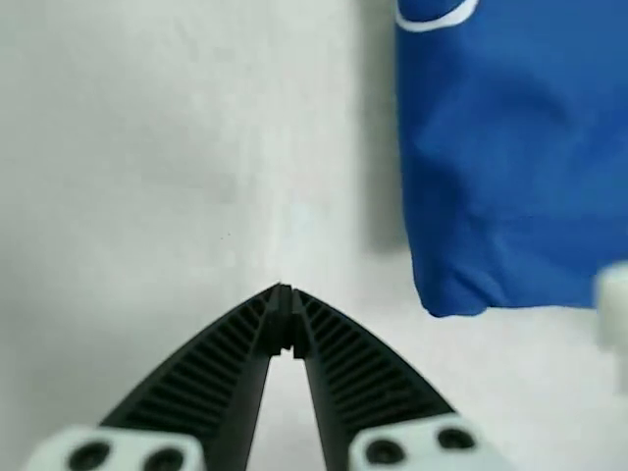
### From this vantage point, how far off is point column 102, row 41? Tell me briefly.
Roughly 15.0 cm from the viewpoint.

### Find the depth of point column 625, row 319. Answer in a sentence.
It's roughly 15.6 cm from the lens.

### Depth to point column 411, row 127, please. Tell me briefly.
Approximately 13.1 cm.

